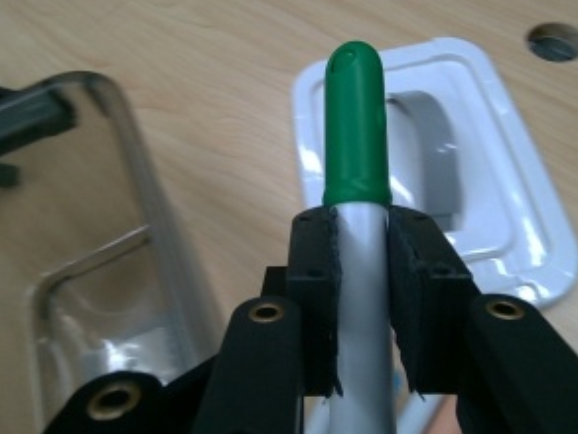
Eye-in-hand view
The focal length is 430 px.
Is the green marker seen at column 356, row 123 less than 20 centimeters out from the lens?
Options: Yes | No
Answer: Yes
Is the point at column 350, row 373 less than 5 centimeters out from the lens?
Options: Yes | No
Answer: No
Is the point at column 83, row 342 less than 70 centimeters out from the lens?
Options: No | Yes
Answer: Yes
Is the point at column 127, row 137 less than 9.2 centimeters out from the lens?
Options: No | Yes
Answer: No
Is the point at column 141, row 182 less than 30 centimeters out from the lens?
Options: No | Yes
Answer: Yes
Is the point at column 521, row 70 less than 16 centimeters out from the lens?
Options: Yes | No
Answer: No
